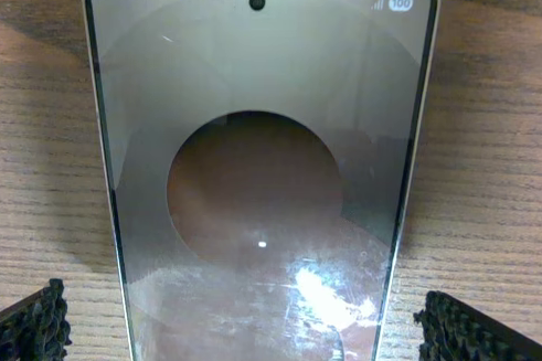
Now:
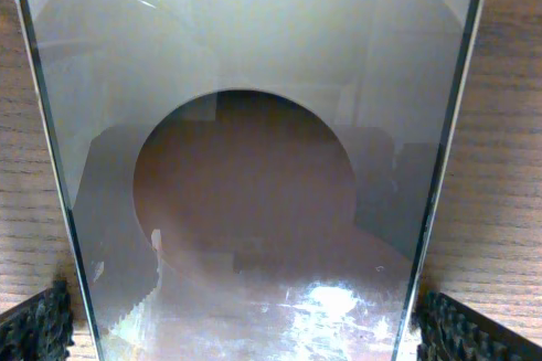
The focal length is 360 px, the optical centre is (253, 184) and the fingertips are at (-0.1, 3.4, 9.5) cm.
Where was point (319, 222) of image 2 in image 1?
[313, 215]
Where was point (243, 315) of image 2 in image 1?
[251, 294]
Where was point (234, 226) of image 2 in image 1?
[245, 219]
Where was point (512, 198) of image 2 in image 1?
[471, 198]
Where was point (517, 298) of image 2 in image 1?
[481, 284]
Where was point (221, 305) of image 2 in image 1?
[233, 285]
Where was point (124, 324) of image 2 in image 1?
[151, 302]
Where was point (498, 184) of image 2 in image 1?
[458, 187]
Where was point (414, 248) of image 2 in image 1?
[391, 237]
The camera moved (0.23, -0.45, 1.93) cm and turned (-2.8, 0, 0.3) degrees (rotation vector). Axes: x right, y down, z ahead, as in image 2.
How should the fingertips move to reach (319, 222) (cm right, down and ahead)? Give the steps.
In image 1: (313, 215)
Lens distortion: small
Without the rotation = (313, 215) rotated by (2.8, 0, -0.3) degrees = (313, 197)
Shift in y = 197 - 222 = -25 px
Pixels from centre = 197 - 184 = 13 px
Depth = (focal length * move down - pixels from centre * move ahead) / shift = (360 * (-0.45) - 13 * 1.93) / (-25) = (-162 - 25.09) / (-25) = -187.09 / (-25) = 7.5 cm
Right of the camera = (x - centre x) * depth / focal length = (319 - 253) * 7.5 / 360 = 1.4 cm
Down from the camera = (y - centre y) * depth / focal length = (222 - 184) * 7.5 / 360 = 0.8 cm
From the fingertips = (right, down, depth) - fingertips = (1.4, 0.8, 7.5) - (-0.1, 3.4, 9.5) = (1.5, -2.6, -2.0) cm
Would the fingertips close on that exact spot? no
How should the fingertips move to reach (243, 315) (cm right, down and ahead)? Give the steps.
In image 1: (251, 294)
Lens distortion: small
Without the rotation = (251, 294) rotated by (2.8, 0, -0.3) degrees = (252, 275)
Shift in y = 275 - 315 = -40 px
Pixels from centre = 275 - 184 = 91 px
Depth = (focal length * move down - pixels from centre * move ahead) / shift = (360 * (-0.45) - 91 * 1.93) / (-40) = (-162 - 175.63) / (-40) = -337.63 / (-40) = 8.4 cm
Right of the camera = (x - centre x) * depth / focal length = (243 - 253) * 8.4 / 360 = -0.2 cm
Down from the camera = (y - centre y) * depth / focal length = (315 - 184) * 8.4 / 360 = 3.1 cm
From the fingertips = (right, down, depth) - fingertips = (-0.2, 3.1, 8.4) - (-0.1, 3.4, 9.5) = (-0.1, -0.3, -1.1) cm
Would the fingertips close on that exact spot? yes
